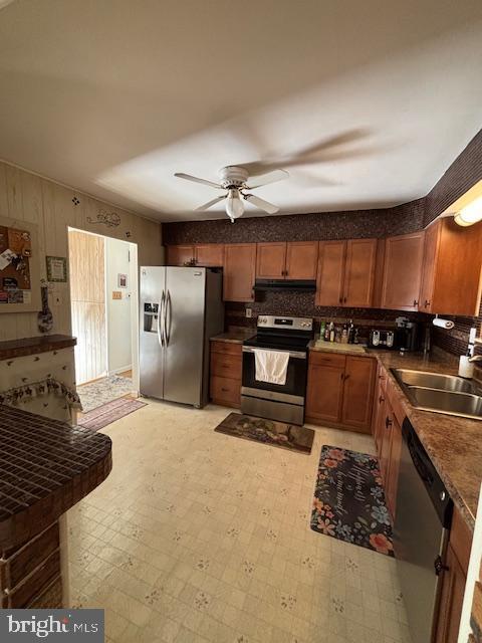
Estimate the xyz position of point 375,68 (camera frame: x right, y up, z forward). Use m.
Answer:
(0.56, 1.06, 1.13)

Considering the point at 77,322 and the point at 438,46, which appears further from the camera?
the point at 77,322

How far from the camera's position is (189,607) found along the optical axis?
128 centimetres

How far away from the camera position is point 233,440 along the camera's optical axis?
271 centimetres

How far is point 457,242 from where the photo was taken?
204cm

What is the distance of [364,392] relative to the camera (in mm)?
2826

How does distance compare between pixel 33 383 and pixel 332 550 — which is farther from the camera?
pixel 33 383

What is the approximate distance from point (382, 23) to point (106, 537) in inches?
109

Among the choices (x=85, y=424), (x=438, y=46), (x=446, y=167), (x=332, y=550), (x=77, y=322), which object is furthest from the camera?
(x=77, y=322)

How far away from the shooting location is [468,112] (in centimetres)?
135

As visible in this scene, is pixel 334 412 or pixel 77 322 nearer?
pixel 334 412

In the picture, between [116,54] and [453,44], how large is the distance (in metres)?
1.32

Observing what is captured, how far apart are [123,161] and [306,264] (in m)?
2.16

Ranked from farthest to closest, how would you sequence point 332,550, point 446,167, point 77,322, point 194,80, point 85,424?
point 77,322 → point 85,424 → point 446,167 → point 332,550 → point 194,80

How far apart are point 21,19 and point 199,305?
2.44 m

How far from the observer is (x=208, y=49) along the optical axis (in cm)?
108

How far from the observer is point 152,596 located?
1.32 metres

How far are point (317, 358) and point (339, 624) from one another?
202 cm

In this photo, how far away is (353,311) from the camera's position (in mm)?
3328

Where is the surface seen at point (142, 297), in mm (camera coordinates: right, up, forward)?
(-1268, 303, 3459)

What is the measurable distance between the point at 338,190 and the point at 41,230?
2714 millimetres

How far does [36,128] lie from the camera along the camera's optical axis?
166 cm

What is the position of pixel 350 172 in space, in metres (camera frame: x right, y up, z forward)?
(0.85, 1.15, 2.09)
